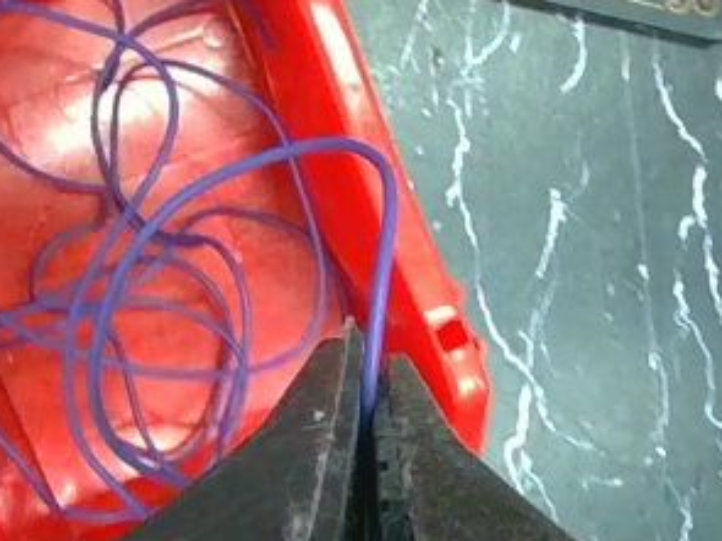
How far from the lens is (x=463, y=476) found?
9.6 cm

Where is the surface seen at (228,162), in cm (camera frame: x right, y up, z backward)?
(-3.7, 3.0, -29.7)

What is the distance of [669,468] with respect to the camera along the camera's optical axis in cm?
34.3

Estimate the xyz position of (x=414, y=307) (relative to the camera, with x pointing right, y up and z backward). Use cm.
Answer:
(1.2, -0.8, -23.9)

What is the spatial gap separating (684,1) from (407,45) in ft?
0.284

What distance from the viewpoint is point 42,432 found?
0.295m

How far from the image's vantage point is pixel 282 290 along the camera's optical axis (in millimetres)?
307

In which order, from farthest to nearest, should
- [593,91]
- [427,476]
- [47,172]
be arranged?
[593,91], [47,172], [427,476]

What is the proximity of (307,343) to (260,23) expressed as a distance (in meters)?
0.094

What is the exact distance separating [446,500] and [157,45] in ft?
0.740

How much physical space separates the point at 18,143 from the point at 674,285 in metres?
0.203

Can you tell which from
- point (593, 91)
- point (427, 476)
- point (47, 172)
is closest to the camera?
point (427, 476)

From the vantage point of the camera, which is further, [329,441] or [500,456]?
[500,456]

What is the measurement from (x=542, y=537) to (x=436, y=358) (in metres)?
0.160

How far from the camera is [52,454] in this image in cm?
29.6

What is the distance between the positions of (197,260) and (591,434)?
13.6cm

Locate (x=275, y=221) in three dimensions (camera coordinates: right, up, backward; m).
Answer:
(-0.024, 0.014, -0.304)

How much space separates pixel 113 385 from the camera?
0.979ft

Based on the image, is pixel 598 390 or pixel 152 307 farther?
pixel 598 390

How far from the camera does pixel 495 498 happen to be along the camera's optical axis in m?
0.091

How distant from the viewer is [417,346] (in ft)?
0.812

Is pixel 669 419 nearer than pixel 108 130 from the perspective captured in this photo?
No

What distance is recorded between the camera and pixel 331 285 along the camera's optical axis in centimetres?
30.8
